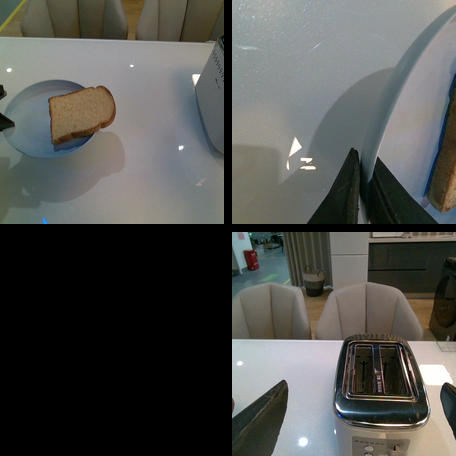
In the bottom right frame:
Identify whether the toaster at [379, 372] is left or right of the gripper in the image.
A. left B. right
B
What depth does the camera see the toaster at [379, 372] at?
A. 19.7 cm B. 33.5 cm C. 11.6 cm D. 6.8 cm
B
